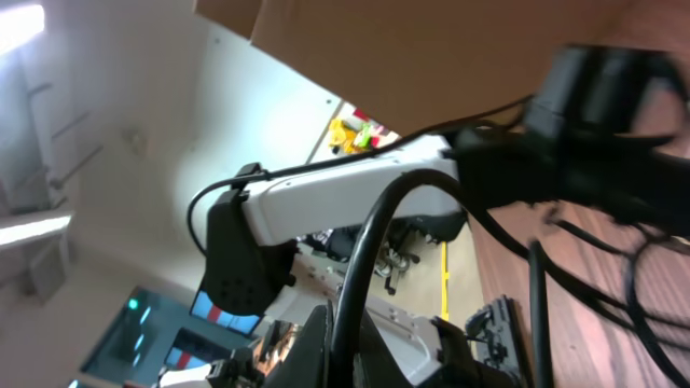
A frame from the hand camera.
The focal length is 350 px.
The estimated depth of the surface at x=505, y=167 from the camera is 0.26 meters.
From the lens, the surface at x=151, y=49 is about 2.65 meters away.
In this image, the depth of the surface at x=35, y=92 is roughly 2.68 meters.
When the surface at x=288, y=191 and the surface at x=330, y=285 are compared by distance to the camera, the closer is the surface at x=288, y=191.
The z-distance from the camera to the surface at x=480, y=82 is 0.74 meters.
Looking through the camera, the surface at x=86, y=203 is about 3.73 meters away.
